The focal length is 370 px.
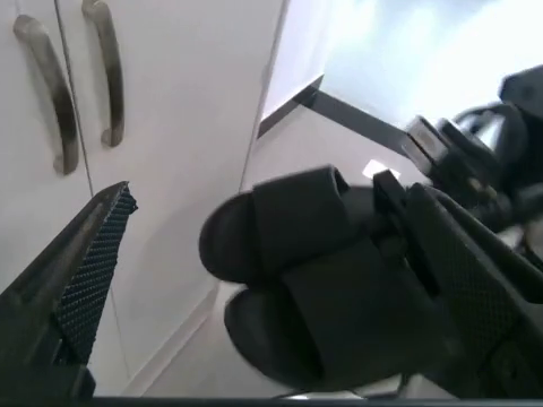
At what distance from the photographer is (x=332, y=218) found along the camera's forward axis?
27.5 cm

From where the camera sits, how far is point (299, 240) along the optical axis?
27.3 cm

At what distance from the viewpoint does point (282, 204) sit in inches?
11.18

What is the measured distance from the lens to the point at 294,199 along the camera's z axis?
11.14 inches

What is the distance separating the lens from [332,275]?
25.9 cm

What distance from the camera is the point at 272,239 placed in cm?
27.6
